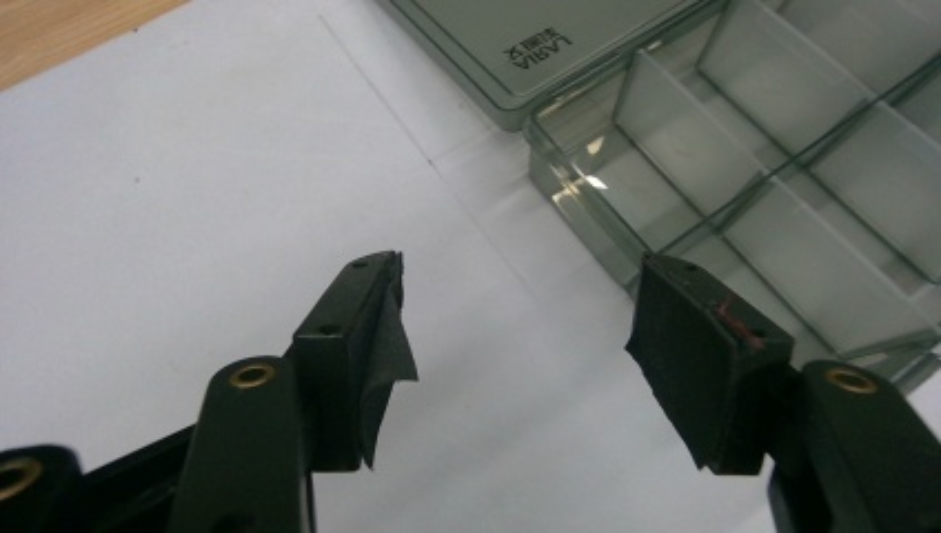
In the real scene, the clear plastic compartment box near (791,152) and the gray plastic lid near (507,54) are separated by 124 mm, point to point.
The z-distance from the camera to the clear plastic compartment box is 197 mm.
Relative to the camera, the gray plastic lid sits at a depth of 202 mm.
